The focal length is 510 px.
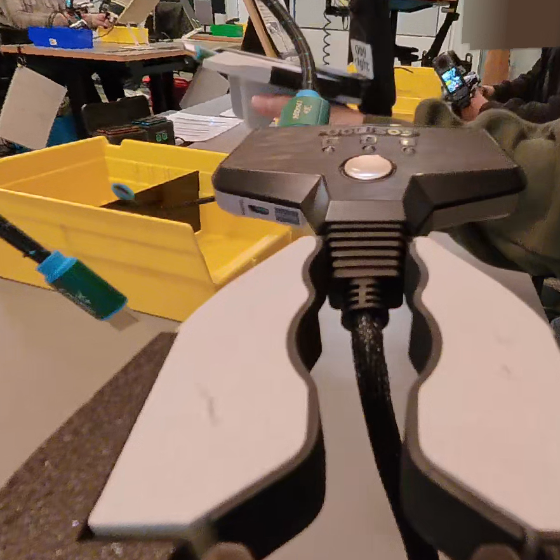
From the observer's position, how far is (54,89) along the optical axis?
3.396 metres

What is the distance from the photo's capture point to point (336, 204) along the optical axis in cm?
14.2

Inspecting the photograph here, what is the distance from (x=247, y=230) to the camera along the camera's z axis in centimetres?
63.3

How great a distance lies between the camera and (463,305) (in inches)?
3.76

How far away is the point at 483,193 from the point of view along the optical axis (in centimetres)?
14.9

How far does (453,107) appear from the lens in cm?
113.8

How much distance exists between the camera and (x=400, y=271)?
127 millimetres

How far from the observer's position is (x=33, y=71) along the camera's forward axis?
11.506ft
